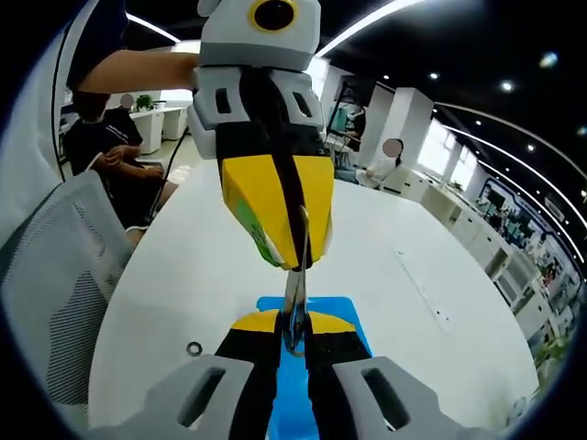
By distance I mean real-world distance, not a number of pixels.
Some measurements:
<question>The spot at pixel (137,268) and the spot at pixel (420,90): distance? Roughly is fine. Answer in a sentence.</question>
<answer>distance from the spot at pixel (137,268) to the spot at pixel (420,90) is roughly 514 cm</answer>
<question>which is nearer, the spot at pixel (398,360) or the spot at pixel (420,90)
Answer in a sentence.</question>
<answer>In this photo, of the spot at pixel (398,360) and the spot at pixel (420,90), the one closer to the camera is the spot at pixel (398,360).</answer>
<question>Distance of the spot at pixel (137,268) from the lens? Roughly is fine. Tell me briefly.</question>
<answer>The spot at pixel (137,268) sits 22 cm from the camera.</answer>
